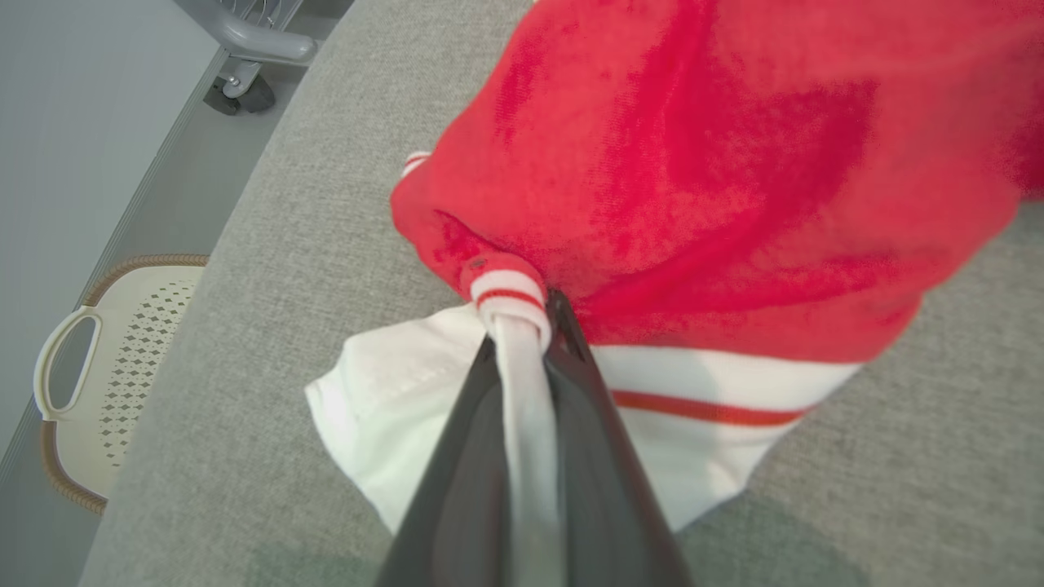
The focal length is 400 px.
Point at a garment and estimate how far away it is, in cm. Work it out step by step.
Position in the image: (694, 164)
Endpoints: (505, 49), (837, 389)
Size in the image = sqrt((837 - 505)**2 + (389 - 49)**2) = 475 px
Physical size ~ 10.6 cm
Depth = focal length * physical size / size in the image = 400 * 10.6 / 475 = 8.9 cm
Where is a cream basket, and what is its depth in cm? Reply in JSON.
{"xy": [139, 326], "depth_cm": 44.5}
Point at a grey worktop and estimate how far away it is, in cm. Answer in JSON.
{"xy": [245, 366], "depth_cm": 12.3}
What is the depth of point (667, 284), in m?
0.090
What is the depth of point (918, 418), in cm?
8.0
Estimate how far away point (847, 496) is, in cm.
7.9
